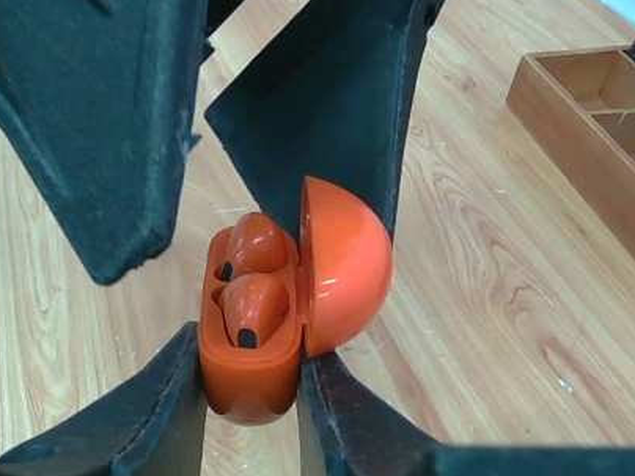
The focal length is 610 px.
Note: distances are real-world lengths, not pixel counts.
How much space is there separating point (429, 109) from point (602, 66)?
15.1 centimetres

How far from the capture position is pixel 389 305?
381 mm

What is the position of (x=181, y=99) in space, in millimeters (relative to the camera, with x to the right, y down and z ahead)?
(-17, -18, 78)

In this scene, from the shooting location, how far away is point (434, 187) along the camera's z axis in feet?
1.521

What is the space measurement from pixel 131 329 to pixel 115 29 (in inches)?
11.51

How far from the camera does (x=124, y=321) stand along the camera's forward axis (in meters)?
0.353

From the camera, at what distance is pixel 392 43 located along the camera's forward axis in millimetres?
150

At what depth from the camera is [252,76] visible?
0.169m

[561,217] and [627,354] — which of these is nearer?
[627,354]

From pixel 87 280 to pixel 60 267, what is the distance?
0.069 feet

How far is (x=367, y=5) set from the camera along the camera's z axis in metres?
0.156

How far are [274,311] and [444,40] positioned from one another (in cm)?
56.6

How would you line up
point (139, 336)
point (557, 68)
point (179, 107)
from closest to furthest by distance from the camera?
point (179, 107), point (139, 336), point (557, 68)

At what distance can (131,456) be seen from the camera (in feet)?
0.235

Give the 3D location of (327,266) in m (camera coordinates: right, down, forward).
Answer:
(0.002, 0.005, 0.111)

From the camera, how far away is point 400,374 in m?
0.346

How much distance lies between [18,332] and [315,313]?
11.49 inches

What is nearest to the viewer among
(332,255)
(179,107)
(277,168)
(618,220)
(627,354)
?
(179,107)

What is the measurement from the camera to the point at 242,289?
118 mm

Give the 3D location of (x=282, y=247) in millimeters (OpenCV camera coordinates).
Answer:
(-8, 2, 134)

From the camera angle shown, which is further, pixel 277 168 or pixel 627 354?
pixel 627 354

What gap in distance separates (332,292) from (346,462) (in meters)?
0.044

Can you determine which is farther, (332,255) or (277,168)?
(277,168)
